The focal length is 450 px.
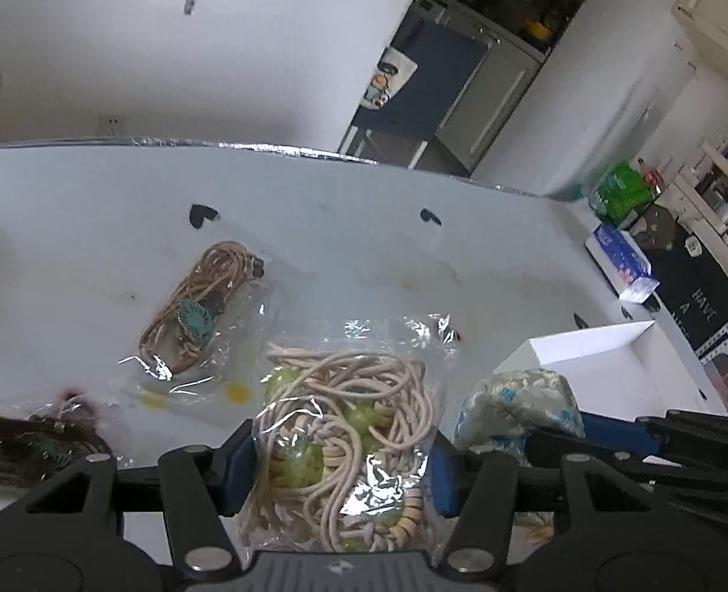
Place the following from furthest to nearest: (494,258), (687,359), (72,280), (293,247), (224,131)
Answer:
(224,131) > (687,359) > (494,258) > (293,247) > (72,280)

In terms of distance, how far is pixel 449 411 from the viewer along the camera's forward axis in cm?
32.2

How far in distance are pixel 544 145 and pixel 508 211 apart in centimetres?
162.0

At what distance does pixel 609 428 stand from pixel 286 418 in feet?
0.518

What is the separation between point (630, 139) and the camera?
185.8 cm

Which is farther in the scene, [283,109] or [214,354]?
[283,109]

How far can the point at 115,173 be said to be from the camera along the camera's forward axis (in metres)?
0.337

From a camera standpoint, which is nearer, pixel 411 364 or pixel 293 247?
pixel 411 364

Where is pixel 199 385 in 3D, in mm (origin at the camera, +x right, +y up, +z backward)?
(-99, -53, -250)

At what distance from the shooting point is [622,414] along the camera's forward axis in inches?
16.42

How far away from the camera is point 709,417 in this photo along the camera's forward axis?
0.593 feet

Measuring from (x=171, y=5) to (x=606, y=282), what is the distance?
1132 millimetres

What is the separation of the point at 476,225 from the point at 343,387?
1.444 ft

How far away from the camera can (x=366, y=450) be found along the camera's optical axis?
0.430 feet

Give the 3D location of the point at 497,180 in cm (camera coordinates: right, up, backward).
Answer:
(70.8, 61.2, -222.4)

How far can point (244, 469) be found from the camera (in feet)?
0.365

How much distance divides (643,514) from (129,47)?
1.259 metres

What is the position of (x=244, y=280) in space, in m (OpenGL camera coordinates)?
(-0.083, 0.011, -0.302)

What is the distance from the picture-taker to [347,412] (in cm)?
13.8

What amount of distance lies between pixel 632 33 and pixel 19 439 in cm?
227.7

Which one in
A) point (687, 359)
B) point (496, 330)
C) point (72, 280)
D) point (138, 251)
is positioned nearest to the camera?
point (72, 280)

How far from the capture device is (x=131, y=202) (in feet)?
1.061

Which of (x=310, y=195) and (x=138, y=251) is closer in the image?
(x=138, y=251)
